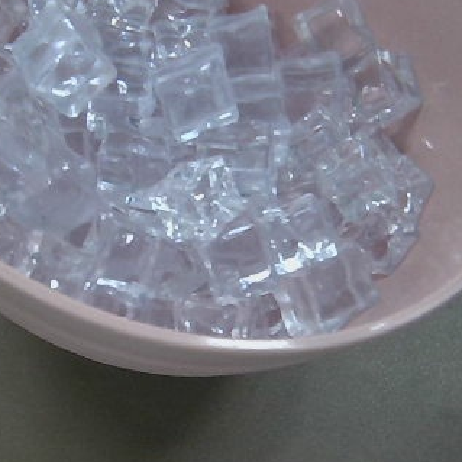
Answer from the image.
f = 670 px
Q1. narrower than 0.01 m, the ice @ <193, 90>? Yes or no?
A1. no

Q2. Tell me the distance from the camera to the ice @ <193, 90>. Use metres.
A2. 0.219

